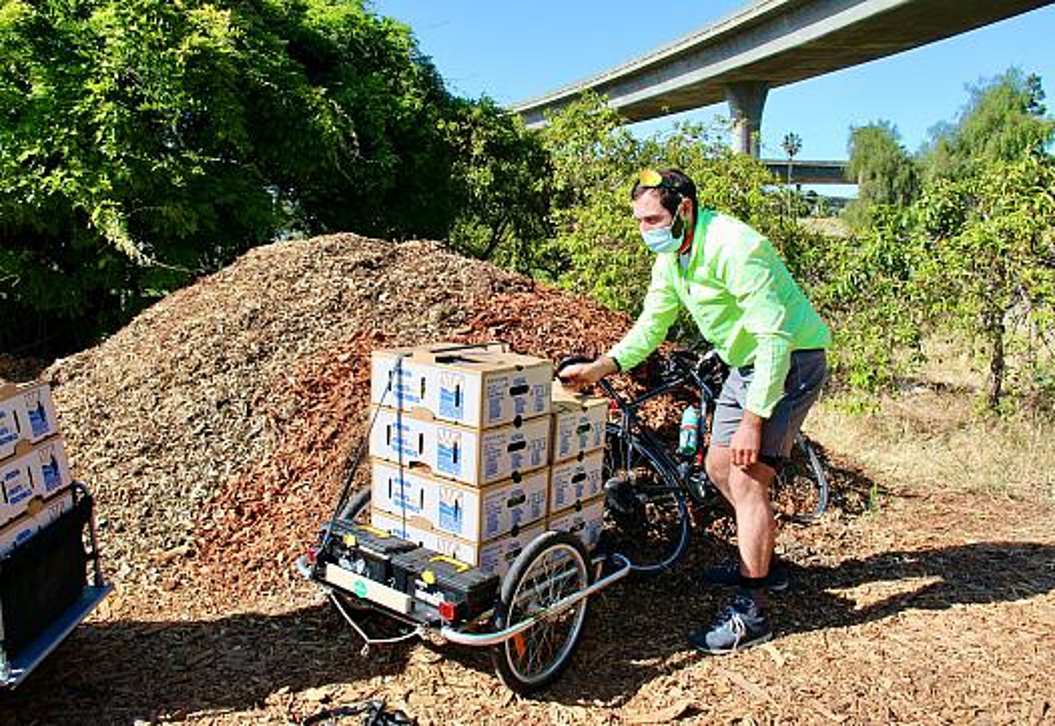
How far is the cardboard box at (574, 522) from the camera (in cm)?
396.9
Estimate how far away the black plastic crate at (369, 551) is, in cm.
342.6
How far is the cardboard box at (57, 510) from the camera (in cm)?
343.1
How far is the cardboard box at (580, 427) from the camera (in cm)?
383.2
